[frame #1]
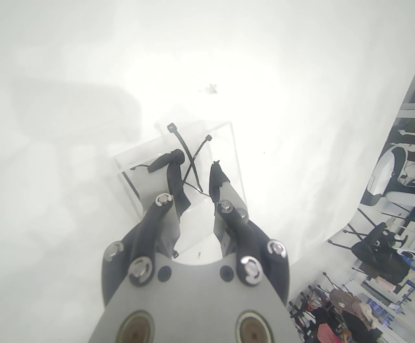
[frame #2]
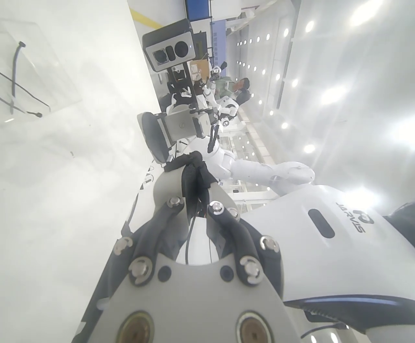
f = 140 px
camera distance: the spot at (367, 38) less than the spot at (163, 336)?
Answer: no
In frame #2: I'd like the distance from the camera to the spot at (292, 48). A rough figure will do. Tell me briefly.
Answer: It's about 4532 millimetres away.
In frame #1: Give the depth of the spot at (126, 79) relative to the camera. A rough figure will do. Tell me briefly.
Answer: About 107 millimetres from the camera.
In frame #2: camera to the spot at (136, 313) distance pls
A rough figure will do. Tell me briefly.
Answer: 48 millimetres.
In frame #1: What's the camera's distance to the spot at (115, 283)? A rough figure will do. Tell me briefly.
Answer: 61 millimetres from the camera.
